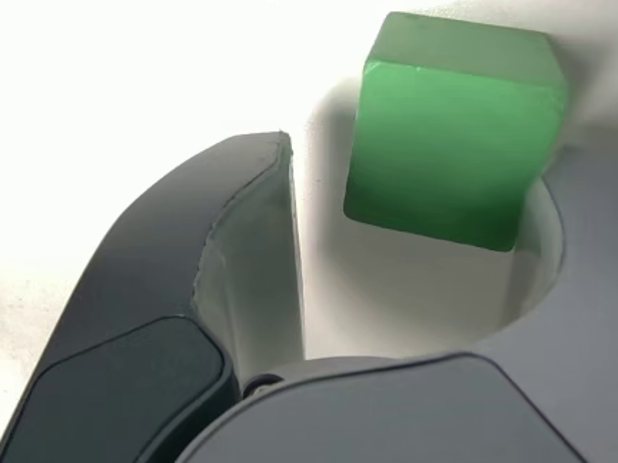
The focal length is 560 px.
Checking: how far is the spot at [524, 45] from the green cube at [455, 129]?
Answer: 3.6 cm
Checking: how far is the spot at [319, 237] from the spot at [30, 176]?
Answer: 11.2 cm
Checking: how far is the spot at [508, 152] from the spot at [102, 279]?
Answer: 7.4 cm
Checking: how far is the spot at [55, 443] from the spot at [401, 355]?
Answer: 16.1 cm
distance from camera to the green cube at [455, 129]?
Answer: 10.4 cm
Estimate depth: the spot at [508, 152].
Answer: 10.3 cm
